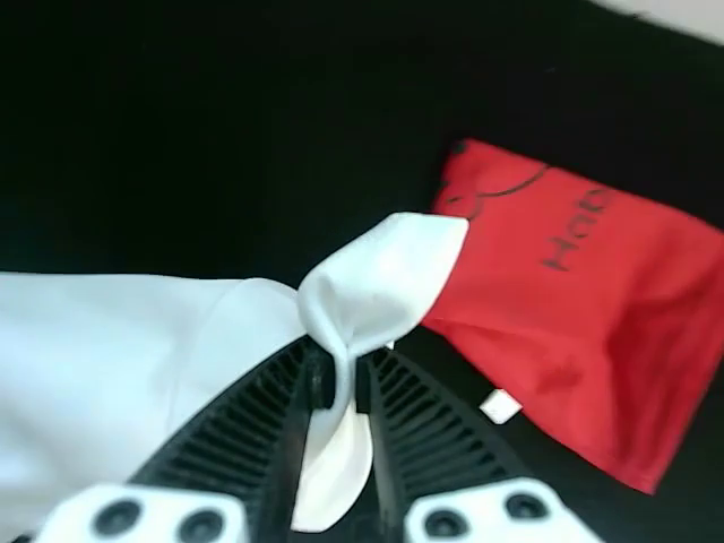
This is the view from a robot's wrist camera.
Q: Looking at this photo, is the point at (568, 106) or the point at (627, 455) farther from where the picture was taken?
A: The point at (568, 106), I'd say.
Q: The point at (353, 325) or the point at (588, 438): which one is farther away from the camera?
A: The point at (588, 438), by depth.
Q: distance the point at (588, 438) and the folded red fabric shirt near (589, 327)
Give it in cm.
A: About 6 centimetres.
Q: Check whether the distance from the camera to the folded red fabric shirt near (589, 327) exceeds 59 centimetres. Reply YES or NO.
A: NO
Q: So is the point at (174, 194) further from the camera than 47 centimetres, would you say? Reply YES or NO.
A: NO
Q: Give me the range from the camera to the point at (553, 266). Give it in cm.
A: The depth is 29 centimetres.
